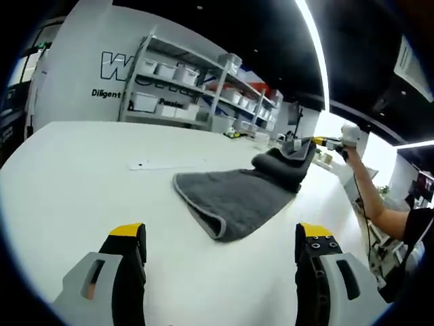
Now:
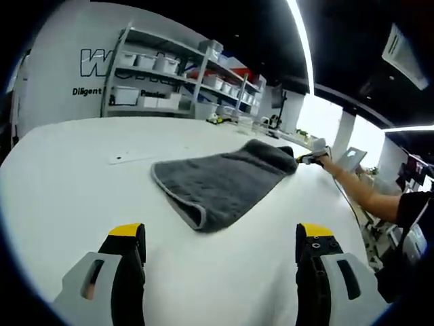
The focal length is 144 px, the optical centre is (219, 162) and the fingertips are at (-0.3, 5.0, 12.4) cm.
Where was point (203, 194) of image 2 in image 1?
[222, 206]
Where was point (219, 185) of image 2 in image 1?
[237, 199]
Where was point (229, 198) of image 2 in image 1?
[246, 212]
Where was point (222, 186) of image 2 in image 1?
[240, 200]
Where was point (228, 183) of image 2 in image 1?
[245, 197]
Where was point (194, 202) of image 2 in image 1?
[214, 213]
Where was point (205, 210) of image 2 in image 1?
[225, 222]
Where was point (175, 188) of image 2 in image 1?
[196, 199]
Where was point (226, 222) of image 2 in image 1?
[243, 233]
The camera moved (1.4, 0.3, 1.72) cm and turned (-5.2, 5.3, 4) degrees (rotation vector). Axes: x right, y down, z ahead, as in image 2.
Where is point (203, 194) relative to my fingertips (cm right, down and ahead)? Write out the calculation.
In image 1: (222, 206)
Lens distortion: small
Without the rotation = (222, 206) rotated by (5.2, -5.3, -4) degrees = (211, 192)
Parallax in x = 211 - 203 = 8 px, too small to triangulate
Depth by eye ≈ 23.9 cm
Right of the camera = (x - centre x) × depth / focal length = (203 - 219) × 23.9 / 144 = -2.7 cm
Down from the camera = (y - centre y) × depth / focal length = (194 - 162) × 23.9 / 144 = 5.3 cm
Offset = (right, down, depth) - fingertips = (-2.7, 5.3, 23.9) - (-0.3, 5.0, 12.4) = (-2.4, 0.3, 11.5) cm
Would closing now pinch that exact spot? no
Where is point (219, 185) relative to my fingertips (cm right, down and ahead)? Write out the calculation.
In image 1: (237, 199)
Lens distortion: small
Without the rotation = (237, 199) rotated by (5.2, -5.3, -4) degrees = (225, 184)
Parallax in x = 225 - 219 = 6 px, too small to triangulate
Depth by eye ≈ 28.1 cm
Right of the camera = (x - centre x) × depth / focal length = (219 - 219) × 28.1 / 144 = 0.0 cm
Down from the camera = (y - centre y) × depth / focal length = (185 - 162) × 28.1 / 144 = 4.5 cm
Offset = (right, down, depth) - fingertips = (0.0, 4.5, 28.1) - (-0.3, 5.0, 12.4) = (0.3, -0.5, 15.7) cm
Would closing now pinch that exact spot? no
